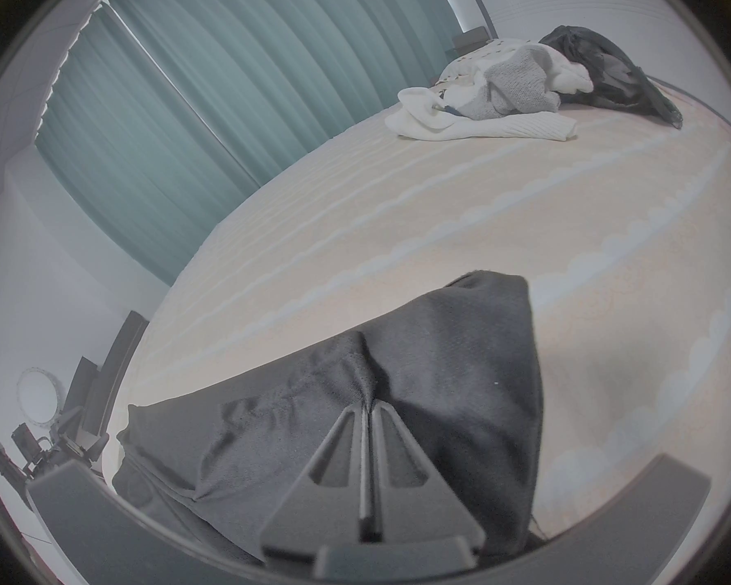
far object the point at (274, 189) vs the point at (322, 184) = The point at (274, 189).
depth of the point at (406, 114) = 27.5 cm.
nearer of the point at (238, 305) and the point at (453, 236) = The point at (453, 236).
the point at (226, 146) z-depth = 108.3 cm.
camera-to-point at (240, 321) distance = 22.2 cm.
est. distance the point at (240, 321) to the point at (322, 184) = 29.8 cm.
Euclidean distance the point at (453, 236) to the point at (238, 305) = 25.9 cm.
